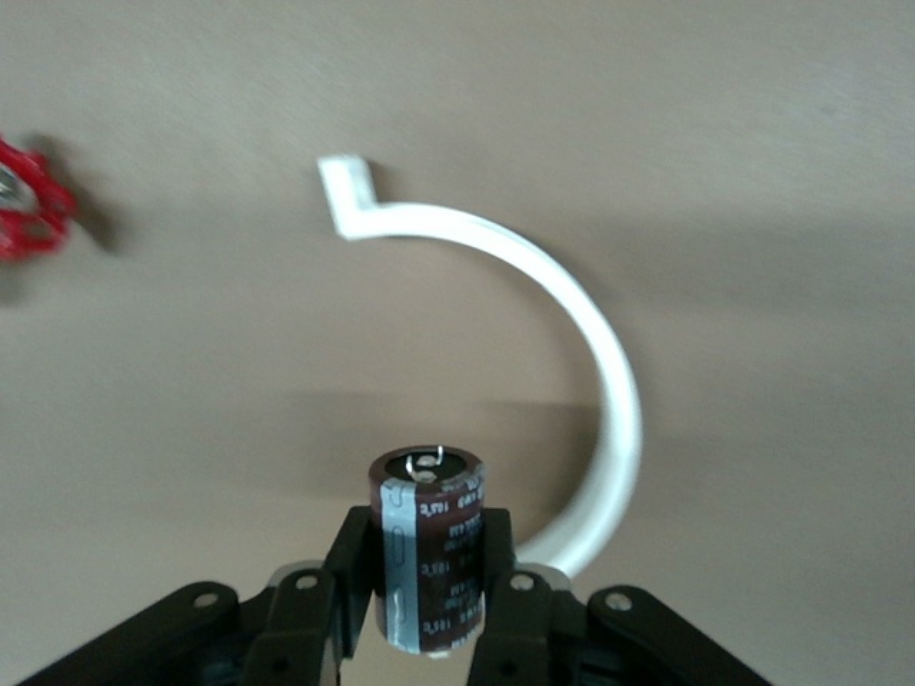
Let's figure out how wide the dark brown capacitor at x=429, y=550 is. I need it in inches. 1 inch
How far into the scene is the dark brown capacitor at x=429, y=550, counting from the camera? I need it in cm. 13 centimeters
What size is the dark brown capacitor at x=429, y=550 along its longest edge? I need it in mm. 52 millimeters
